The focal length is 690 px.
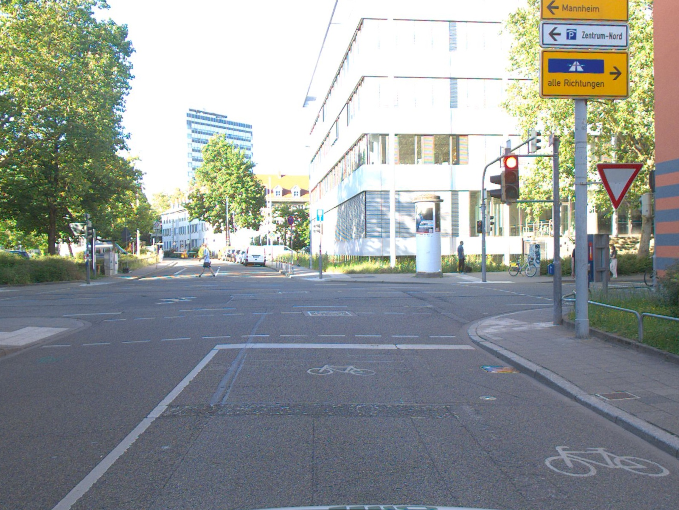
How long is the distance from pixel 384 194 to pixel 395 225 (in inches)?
178

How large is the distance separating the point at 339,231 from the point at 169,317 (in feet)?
150

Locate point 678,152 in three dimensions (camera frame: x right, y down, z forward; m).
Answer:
(8.14, -2.35, 16.34)

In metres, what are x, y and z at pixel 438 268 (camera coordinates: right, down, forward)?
(5.24, 0.66, 36.25)

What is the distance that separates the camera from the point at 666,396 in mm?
7060

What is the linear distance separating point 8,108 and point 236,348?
2639cm

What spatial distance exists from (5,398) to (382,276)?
29253mm

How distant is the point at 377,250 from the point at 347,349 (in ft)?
119

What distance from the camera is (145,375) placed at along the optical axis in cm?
892

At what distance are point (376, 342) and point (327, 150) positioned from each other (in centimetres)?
6117

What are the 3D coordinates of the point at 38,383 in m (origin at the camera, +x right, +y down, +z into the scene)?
(-3.83, 1.55, 8.78)

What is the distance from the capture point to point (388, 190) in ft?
155

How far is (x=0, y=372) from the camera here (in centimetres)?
975

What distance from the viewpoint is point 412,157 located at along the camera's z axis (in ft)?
171

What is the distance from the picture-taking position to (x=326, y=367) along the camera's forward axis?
364 inches

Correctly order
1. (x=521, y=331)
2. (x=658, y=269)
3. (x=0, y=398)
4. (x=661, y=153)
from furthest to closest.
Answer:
1. (x=661, y=153)
2. (x=521, y=331)
3. (x=658, y=269)
4. (x=0, y=398)

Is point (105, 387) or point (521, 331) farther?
point (521, 331)

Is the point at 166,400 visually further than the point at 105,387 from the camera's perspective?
No

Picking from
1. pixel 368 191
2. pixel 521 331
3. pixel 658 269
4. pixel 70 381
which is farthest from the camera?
pixel 368 191

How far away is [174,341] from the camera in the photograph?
1212cm

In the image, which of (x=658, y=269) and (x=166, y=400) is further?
(x=658, y=269)

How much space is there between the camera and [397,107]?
47.3 m

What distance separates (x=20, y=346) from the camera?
40.4 ft
